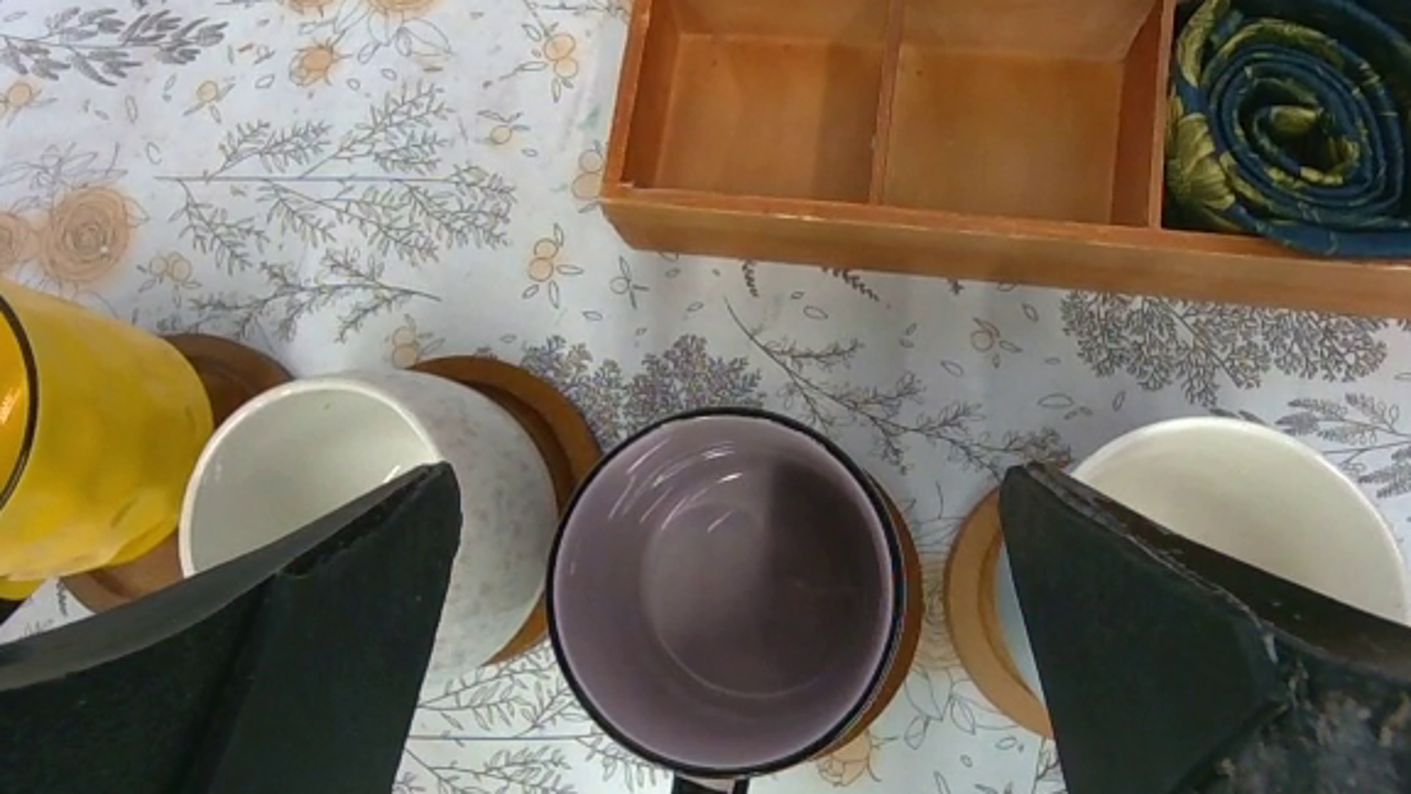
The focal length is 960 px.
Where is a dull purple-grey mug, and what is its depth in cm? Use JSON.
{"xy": [721, 628], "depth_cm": 31.3}
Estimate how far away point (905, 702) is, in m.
0.313
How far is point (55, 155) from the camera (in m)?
0.398
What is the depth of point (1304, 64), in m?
0.292
